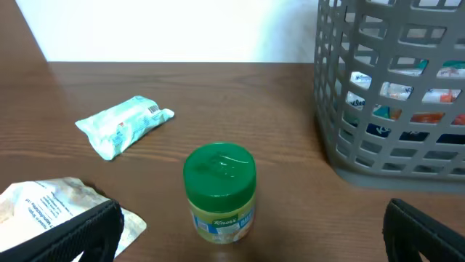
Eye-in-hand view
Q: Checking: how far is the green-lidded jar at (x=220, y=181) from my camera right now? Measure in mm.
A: About 200 mm
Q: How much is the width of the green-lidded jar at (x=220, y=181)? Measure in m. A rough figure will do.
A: About 0.06 m
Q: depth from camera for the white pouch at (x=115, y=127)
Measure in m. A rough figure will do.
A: About 0.34 m
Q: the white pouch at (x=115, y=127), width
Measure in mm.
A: About 60 mm
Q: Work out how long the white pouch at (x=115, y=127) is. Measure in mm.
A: About 109 mm
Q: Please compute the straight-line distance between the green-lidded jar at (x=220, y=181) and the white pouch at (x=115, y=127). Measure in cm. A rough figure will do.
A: About 22 cm
